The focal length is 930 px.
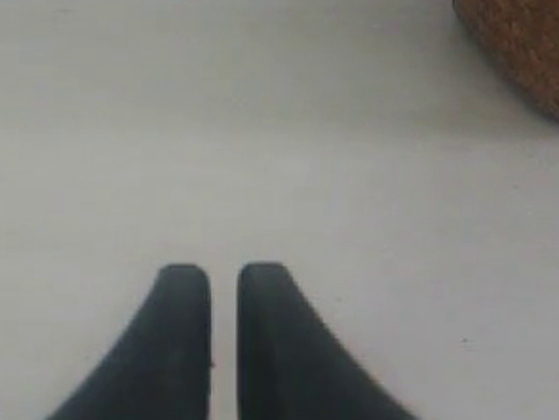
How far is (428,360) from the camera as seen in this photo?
38.0 centimetres

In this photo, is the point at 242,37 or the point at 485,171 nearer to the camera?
the point at 485,171

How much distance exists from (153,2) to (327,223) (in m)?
0.265

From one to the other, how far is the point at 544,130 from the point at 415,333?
187mm

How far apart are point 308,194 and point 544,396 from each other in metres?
0.148

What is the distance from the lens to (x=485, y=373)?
0.377m

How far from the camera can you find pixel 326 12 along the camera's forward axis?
0.634m

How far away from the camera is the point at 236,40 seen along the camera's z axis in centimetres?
59.3

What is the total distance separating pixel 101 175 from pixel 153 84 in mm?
96

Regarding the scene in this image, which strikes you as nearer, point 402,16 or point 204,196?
point 204,196

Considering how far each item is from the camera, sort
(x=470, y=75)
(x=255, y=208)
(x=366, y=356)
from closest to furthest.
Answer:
1. (x=366, y=356)
2. (x=255, y=208)
3. (x=470, y=75)

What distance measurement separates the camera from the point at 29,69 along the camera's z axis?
1.806ft

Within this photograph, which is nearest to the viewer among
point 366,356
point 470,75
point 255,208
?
point 366,356

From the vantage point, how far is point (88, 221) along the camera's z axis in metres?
0.436

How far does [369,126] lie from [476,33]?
0.113 meters

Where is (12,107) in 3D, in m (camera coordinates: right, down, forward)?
(-0.149, -0.057, 0.514)

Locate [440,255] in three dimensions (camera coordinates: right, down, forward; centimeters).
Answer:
(7.2, 2.0, 43.2)

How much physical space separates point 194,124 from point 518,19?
18.9cm

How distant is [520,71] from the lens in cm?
53.6

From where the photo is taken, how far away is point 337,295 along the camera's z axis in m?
0.406

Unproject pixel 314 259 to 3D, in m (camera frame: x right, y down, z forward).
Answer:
(0.016, 0.022, 0.425)

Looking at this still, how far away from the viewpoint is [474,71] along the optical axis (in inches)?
22.67

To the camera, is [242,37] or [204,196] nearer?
[204,196]
